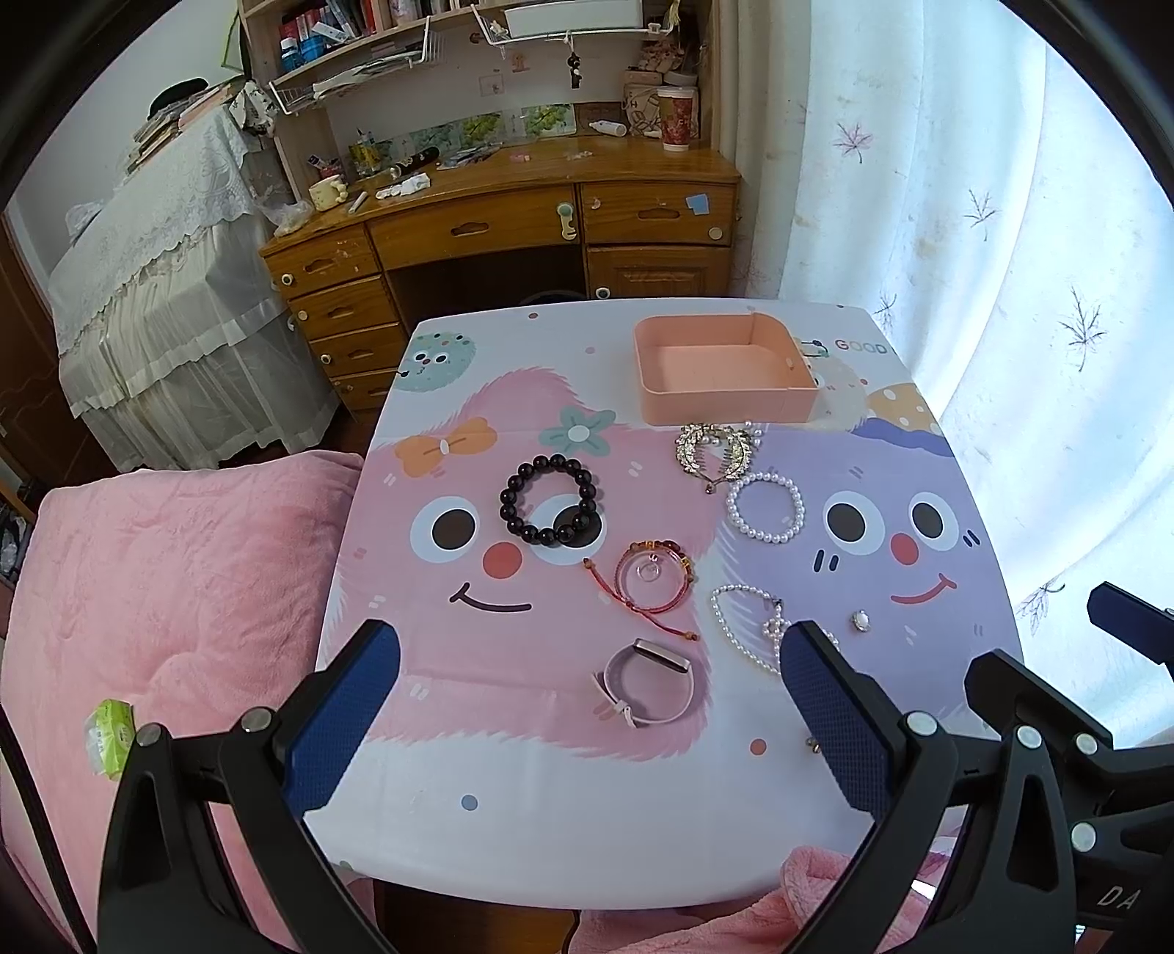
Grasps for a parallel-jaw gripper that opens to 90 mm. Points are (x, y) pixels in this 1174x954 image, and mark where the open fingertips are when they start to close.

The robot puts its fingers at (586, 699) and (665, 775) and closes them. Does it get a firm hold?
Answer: No

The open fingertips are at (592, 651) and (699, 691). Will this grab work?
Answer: Yes

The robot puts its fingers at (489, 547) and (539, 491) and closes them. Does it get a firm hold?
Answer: Yes

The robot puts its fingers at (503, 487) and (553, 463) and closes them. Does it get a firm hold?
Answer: No

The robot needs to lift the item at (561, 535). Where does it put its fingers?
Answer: [[568, 497], [605, 487]]

